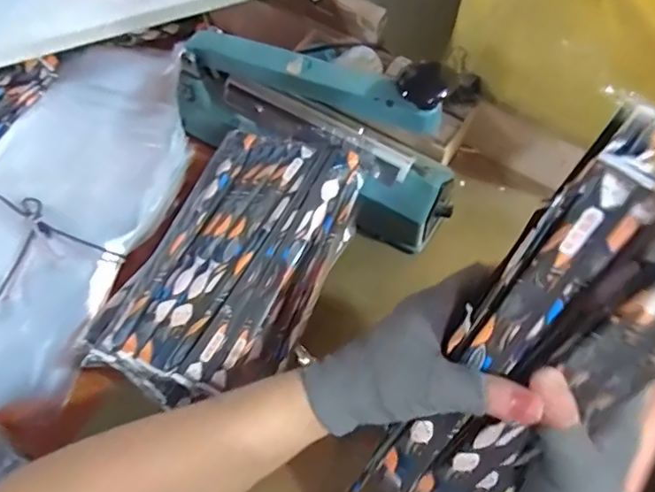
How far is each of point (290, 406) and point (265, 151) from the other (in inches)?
10.03

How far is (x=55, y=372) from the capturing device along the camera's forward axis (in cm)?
47.9

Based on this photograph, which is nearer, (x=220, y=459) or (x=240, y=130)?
(x=220, y=459)

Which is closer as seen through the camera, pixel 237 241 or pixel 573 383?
pixel 573 383

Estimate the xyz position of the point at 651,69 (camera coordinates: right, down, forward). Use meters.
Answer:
(0.248, -0.136, 0.378)

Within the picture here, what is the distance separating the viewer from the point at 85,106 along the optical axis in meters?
0.589

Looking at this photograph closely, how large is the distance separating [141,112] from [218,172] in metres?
0.161

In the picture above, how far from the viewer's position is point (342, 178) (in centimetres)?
44.8

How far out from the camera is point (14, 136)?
1.854ft

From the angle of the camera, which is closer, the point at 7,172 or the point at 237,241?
the point at 237,241

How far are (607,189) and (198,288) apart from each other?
1.007 ft

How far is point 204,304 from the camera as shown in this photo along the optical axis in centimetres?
41.0

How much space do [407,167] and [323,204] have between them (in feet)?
0.299

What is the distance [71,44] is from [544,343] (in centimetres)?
51.5

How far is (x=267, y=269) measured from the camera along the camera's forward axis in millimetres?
418

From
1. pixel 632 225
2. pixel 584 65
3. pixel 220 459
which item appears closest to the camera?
pixel 632 225

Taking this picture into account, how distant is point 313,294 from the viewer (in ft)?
1.433

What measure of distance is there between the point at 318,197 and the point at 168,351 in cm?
17.3

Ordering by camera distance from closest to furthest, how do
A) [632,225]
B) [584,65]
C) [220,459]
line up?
[632,225] → [220,459] → [584,65]

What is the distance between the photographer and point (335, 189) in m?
0.442

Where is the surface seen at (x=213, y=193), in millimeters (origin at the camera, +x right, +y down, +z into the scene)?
(-102, -47, 459)

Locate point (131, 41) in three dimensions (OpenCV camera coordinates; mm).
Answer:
(-245, -256, 650)

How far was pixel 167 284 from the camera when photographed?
42.1cm
